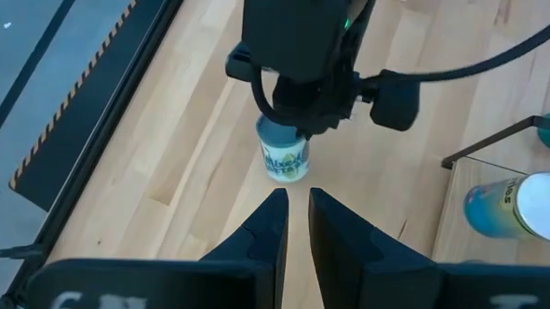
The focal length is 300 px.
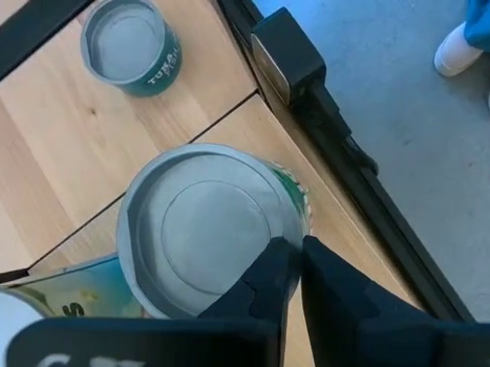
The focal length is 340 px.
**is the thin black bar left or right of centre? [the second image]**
left

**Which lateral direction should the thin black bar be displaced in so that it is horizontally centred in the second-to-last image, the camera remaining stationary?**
left

